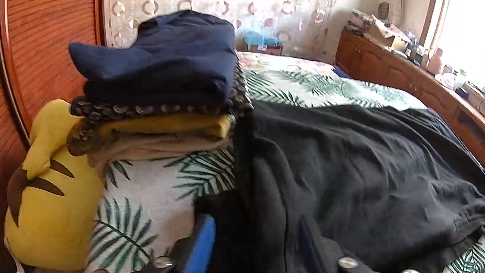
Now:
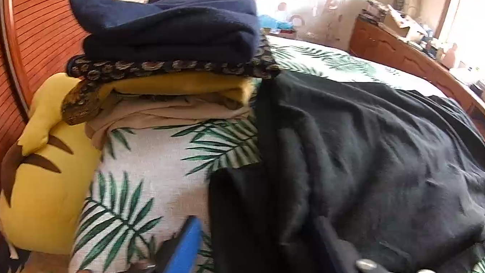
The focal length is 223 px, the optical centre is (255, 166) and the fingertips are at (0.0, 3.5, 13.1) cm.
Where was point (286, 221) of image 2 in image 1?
[261, 234]
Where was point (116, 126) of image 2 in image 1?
[116, 158]
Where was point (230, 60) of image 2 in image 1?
[208, 103]
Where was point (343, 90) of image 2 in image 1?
[313, 116]
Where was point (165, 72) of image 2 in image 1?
[156, 115]
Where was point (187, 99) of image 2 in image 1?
[175, 134]
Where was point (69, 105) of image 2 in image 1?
[74, 140]
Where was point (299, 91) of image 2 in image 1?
[270, 123]
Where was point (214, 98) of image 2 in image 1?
[197, 133]
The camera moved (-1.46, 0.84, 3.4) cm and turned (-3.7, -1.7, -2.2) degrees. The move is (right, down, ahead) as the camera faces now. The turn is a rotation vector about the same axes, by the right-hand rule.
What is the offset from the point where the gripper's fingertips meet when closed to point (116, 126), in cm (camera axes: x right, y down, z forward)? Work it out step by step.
Same point in image 1: (116, 158)
Lens distortion: too large to triangulate
Estimated depth ≈ 16.6 cm
Right of the camera ≈ -12.2 cm
Down from the camera ≈ -3.5 cm
From the fingertips = (right, down, depth) - fingertips = (-12.2, -3.5, 16.6) - (0.0, 3.5, 13.1) = (-12.2, -7.0, 3.5) cm
Between the fingers? no
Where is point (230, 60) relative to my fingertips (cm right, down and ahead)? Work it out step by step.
Same point in image 1: (208, 103)
Lens distortion: too large to triangulate
Estimated depth ≈ 13.9 cm
Right of the camera ≈ -1.7 cm
Down from the camera ≈ -7.2 cm
From the fingertips = (right, down, depth) - fingertips = (-1.7, -7.2, 13.9) - (0.0, 3.5, 13.1) = (-1.7, -10.7, 0.8) cm
Between the fingers? no
